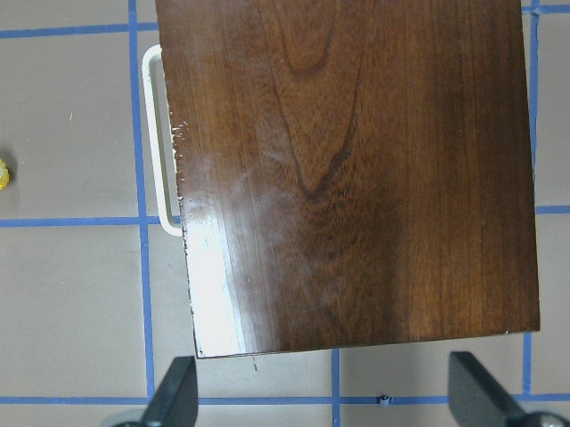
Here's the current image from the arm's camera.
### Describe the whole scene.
A large, glossy brown board with a wood grain pattern fills much of the view, covering part of a white rounded frame. Around it is a pale grey surface marked with a grid of blue lines, with a small yellow object at the left edge. Two dark gripper tips show at the bottom of the picture.

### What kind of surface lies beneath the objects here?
It is a pale grey surface divided into a grid by blue lines.

### From where this photo was taken, how far away is point 265,197 (centimetres)?
30.6 cm

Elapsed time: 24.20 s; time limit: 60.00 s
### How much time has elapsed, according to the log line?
24.20 s

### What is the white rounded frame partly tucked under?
The brown wooden board

### Give the depth of the point at 152,132 relative to the camera. [centimetres]
39.4 cm

### Is point 239,250 more than 20 cm from where the picture was taken? Return a boolean.
true

### Please report the distance between the lens and point 432,398. [centimetres]
52.6 cm

